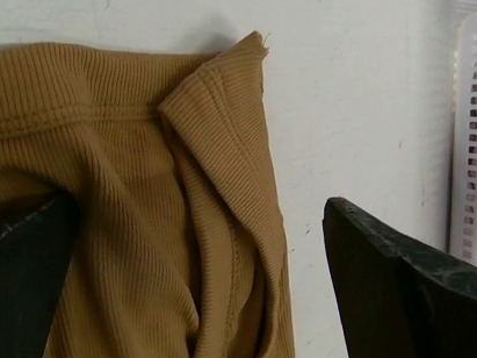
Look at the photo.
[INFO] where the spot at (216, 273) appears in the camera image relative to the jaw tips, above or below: below
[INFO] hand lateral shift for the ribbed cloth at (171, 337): left: 11 millimetres
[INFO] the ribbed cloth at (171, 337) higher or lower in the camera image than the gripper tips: lower
